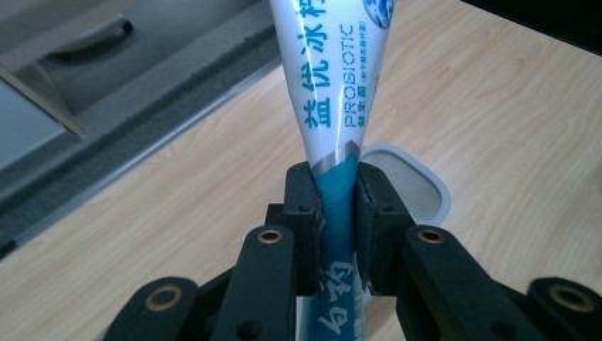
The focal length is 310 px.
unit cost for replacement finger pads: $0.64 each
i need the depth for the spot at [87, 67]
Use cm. 150.3 cm
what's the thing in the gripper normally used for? brushing teeth
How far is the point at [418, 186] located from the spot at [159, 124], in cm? 125.3 cm
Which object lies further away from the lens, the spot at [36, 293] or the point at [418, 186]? the spot at [36, 293]
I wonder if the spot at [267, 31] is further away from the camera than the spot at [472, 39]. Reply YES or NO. YES
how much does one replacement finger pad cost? $0.64
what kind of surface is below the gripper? light wood-grain tabletop
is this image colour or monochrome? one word colour
